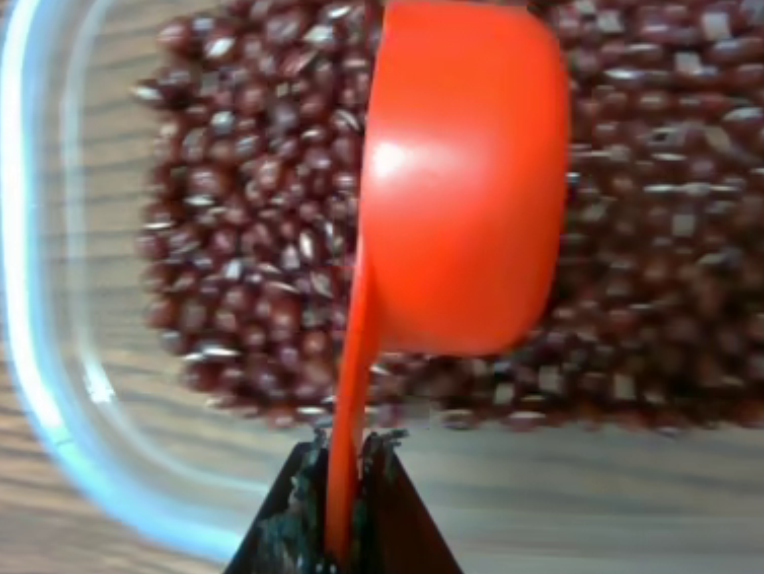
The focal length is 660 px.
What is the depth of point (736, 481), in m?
0.147
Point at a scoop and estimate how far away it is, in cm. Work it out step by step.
Pixel: (467, 138)
Edge pixels: (355, 277), (546, 298)
Size in the image = sqrt((546 - 355)^2 + (298 - 277)^2) = 192 px
Real size ≈ 2.8 cm
Depth = focal length * real size / size in the image = 660 * 2.8 / 192 = 9.6 cm
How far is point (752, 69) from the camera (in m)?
0.116
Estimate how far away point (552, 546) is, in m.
0.159
